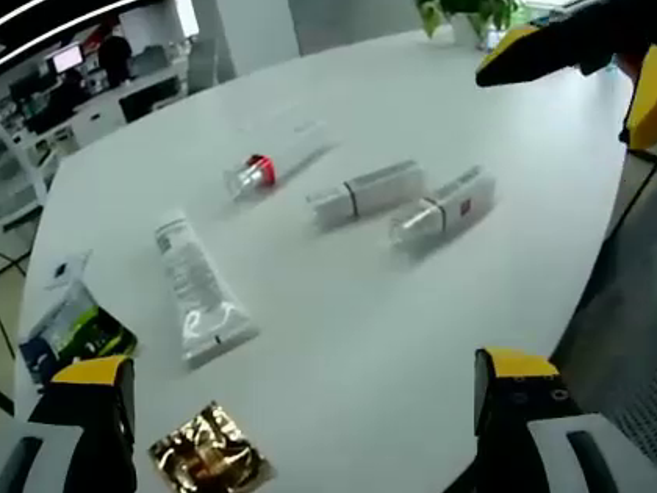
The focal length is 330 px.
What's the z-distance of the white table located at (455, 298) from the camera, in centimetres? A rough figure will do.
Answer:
about 23 centimetres
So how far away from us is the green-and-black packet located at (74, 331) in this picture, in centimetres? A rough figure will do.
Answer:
about 24 centimetres
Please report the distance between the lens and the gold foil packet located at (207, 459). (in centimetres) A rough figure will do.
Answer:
about 16 centimetres
